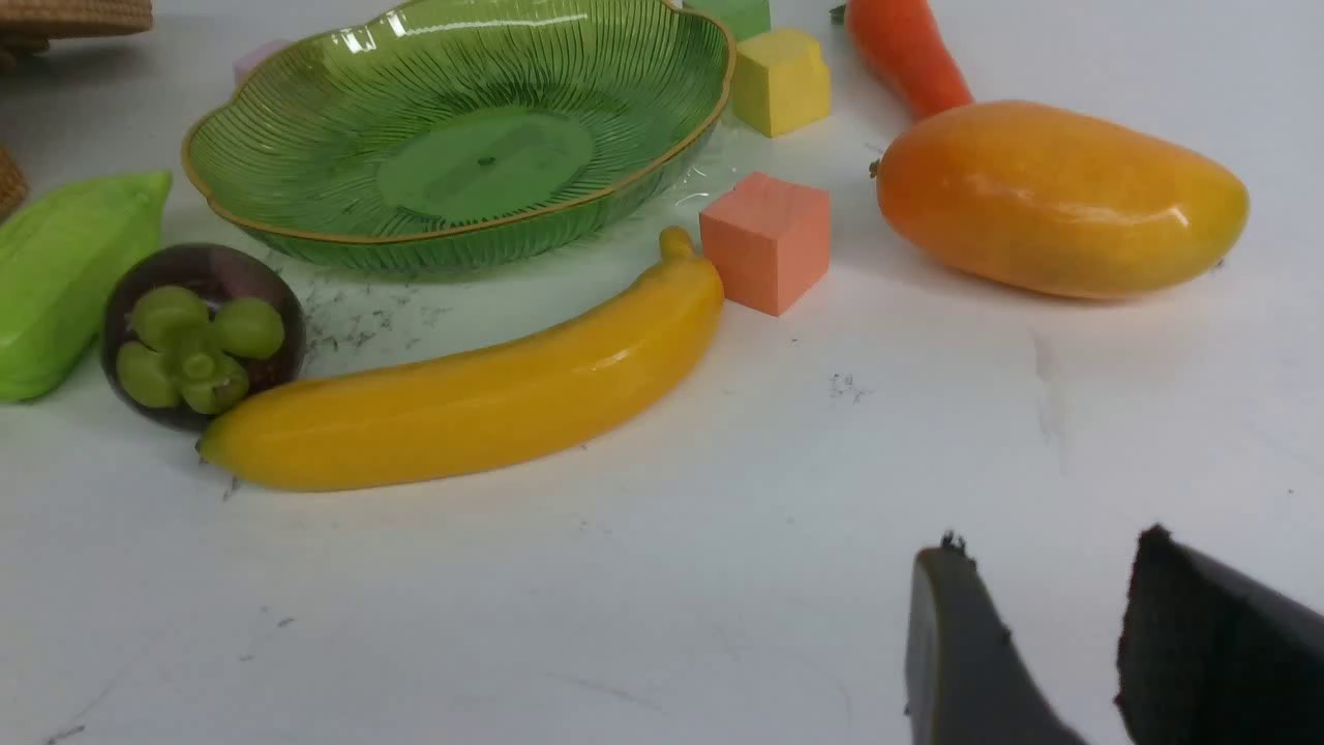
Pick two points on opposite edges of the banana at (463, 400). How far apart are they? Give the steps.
True size ≈ 16.2 cm
Opposite edges: (257, 484), (724, 296)
Apparent size = √((724 - 257)² + (484 - 296)²) = 503 px
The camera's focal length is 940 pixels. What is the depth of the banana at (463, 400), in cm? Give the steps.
Depth = focal length × true size / apparent size = 940 × 16.2 / 503 = 30.3 cm
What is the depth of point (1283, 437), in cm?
27.3
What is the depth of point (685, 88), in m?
0.45
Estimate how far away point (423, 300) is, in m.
0.38
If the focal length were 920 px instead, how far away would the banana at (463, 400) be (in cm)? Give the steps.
Depth = focal length × true size / apparent size = 920 × 16.2 / 503 = 29.6 cm
